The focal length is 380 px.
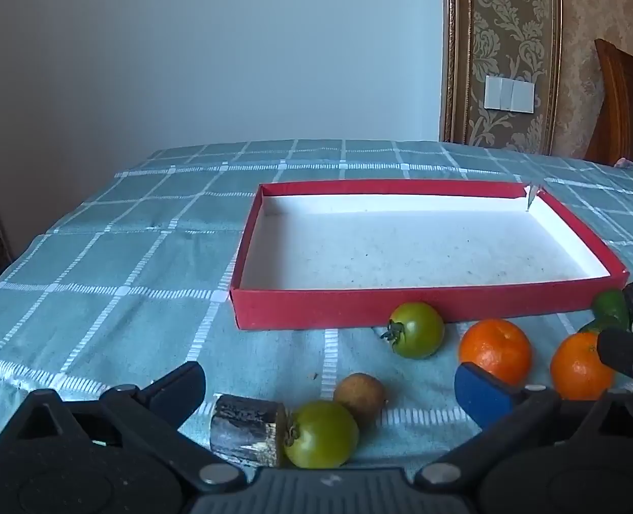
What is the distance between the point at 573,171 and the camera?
1.918 ft

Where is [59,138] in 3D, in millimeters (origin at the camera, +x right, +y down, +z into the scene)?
(-655, -306, 768)

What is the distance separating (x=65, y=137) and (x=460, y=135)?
3.305ft

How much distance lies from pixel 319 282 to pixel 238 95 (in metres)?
0.697

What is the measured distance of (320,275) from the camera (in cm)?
30.1

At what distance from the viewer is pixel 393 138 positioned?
0.951m

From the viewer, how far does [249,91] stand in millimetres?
831

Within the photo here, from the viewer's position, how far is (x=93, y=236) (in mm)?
385

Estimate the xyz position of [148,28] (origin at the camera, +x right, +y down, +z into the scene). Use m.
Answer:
(-0.395, -0.537, 0.705)

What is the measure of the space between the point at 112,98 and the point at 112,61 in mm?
94

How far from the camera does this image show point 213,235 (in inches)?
14.73

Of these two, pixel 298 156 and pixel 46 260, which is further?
pixel 298 156

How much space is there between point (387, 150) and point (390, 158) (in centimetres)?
5.2

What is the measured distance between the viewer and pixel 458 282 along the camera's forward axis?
0.291 meters

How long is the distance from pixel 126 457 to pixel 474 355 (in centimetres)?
18.4

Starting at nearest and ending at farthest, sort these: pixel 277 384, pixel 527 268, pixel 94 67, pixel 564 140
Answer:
pixel 277 384
pixel 527 268
pixel 94 67
pixel 564 140

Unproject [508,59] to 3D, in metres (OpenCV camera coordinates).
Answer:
(0.500, -0.530, 0.810)

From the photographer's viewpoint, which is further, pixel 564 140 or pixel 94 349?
pixel 564 140

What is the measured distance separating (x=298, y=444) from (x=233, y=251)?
0.222 metres

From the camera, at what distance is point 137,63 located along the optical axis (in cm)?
74.1

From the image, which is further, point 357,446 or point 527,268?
point 527,268

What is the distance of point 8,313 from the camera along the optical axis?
26.6 cm

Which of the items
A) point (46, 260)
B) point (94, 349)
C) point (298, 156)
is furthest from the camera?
point (298, 156)
